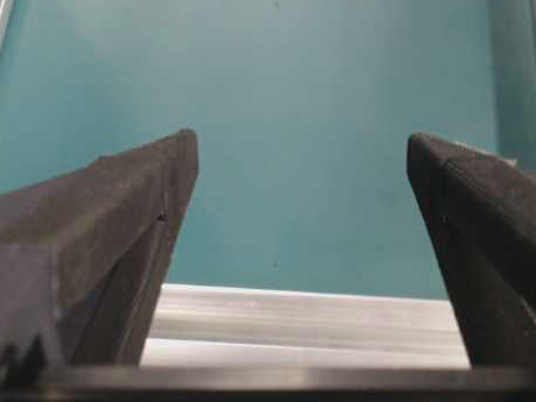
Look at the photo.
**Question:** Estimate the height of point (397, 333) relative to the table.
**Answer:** 26 mm.

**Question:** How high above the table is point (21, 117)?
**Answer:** 0 mm.

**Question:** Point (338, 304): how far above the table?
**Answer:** 27 mm.

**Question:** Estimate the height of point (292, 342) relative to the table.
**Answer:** 25 mm.

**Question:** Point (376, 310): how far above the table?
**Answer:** 27 mm.

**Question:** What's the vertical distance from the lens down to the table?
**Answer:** 284 mm.

